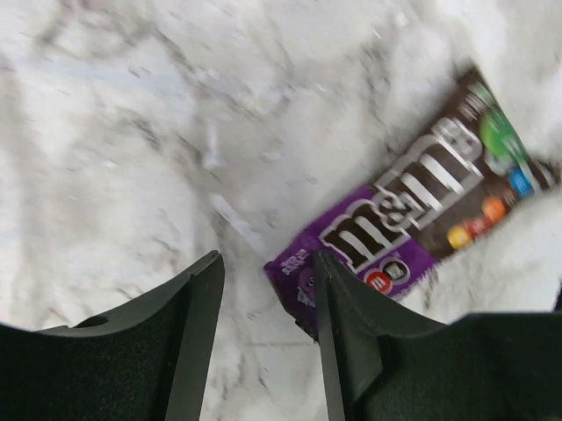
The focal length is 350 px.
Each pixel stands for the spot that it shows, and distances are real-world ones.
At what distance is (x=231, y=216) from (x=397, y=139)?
8.0 cm

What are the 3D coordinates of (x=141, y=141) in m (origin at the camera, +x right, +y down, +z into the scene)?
(-0.060, -0.031, 0.145)

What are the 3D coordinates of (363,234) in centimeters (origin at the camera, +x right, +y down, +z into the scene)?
(3.2, 0.8, 13.7)

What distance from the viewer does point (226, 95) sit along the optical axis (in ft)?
0.462

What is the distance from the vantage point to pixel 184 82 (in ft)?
0.456

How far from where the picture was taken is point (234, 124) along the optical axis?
0.144 metres

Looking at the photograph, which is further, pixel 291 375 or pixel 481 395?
pixel 291 375

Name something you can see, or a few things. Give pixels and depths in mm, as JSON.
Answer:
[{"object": "packet", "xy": [413, 211], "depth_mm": 131}]

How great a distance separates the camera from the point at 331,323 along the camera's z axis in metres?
0.098

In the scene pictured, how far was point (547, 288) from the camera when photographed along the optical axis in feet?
0.557

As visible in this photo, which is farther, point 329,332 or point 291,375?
point 291,375

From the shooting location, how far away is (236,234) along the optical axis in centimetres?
15.7

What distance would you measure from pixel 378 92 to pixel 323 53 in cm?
2.8

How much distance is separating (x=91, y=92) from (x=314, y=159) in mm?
96

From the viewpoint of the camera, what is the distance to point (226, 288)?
0.538ft

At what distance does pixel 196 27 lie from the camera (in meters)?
0.134

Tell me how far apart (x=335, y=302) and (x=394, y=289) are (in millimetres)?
52

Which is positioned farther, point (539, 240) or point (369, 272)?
point (539, 240)
